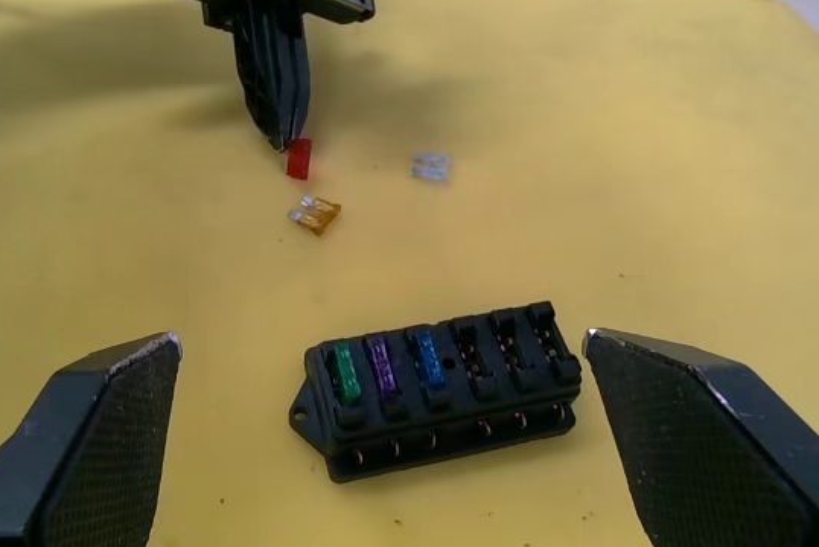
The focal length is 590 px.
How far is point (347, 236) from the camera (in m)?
0.261
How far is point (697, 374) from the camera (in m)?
0.074
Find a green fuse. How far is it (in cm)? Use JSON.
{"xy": [343, 360], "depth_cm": 19.9}
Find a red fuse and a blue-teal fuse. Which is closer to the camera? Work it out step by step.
Red fuse: at (299, 150), depth ~ 27.1 cm
Blue-teal fuse: at (431, 371), depth ~ 20.0 cm
Depths: 20.0 < 27.1
Closer: blue-teal fuse
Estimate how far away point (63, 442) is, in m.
0.064
